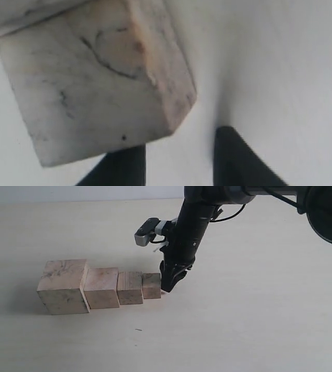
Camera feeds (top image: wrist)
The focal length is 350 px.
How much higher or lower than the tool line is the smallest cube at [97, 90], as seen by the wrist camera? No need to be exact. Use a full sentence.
Measured in the wrist cam image, the smallest cube at [97, 90]'s vertical distance from the end effector's aim line is 3 cm up.

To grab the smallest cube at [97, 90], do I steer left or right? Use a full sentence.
The smallest cube at [97, 90] is positioned to the gripper's left.

